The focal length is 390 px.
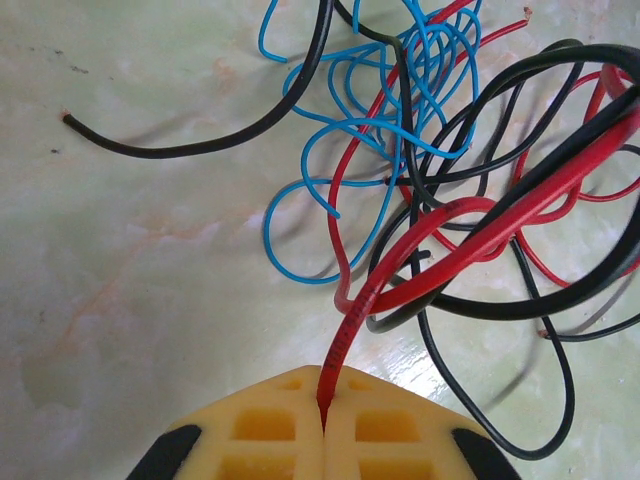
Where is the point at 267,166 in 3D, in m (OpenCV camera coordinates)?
(-0.020, -0.028, 0.151)

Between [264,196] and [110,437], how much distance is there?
9.3cm

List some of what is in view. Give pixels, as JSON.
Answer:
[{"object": "light blue cable", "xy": [307, 182]}, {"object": "black cable", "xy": [201, 146]}, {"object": "red cable", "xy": [470, 250]}]

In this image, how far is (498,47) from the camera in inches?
8.10

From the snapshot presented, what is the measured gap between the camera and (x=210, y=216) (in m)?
0.141

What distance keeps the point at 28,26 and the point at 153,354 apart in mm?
116

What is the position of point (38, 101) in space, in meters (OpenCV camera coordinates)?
(-0.092, -0.045, 0.127)

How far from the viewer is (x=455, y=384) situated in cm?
15.4

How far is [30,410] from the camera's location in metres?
0.114

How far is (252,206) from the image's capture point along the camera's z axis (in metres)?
0.147

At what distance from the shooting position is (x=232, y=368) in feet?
0.444

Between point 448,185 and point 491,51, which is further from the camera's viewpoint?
point 491,51

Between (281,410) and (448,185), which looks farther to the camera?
(448,185)

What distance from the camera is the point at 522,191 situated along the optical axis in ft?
0.204

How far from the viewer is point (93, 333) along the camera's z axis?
0.402 ft

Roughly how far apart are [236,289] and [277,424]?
2.92 inches

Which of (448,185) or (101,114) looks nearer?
(101,114)

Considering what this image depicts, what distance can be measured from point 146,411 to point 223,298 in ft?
0.140
